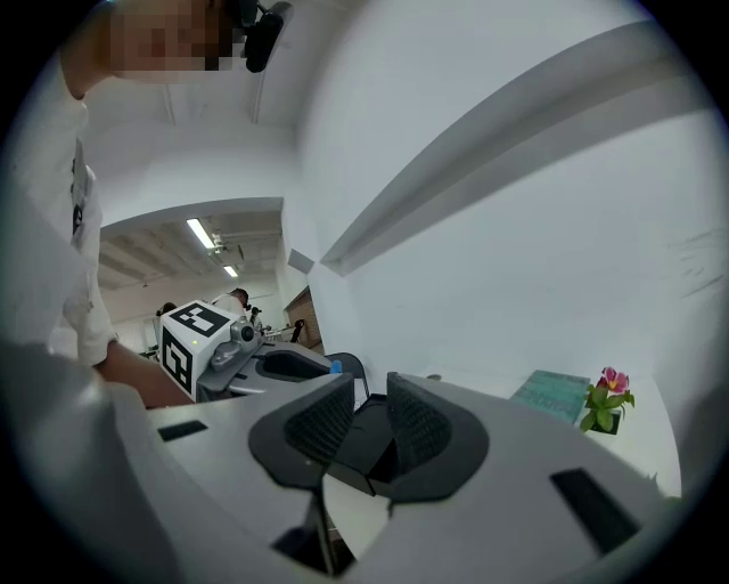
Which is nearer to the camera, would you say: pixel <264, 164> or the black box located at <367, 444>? the black box located at <367, 444>
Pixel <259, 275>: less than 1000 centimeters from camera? yes
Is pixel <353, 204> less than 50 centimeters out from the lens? no
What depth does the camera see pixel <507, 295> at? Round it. about 41 centimeters
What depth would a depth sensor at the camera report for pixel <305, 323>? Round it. about 322 centimeters
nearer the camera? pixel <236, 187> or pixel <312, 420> pixel <312, 420>
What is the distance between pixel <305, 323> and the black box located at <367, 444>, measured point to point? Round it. about 318 centimeters
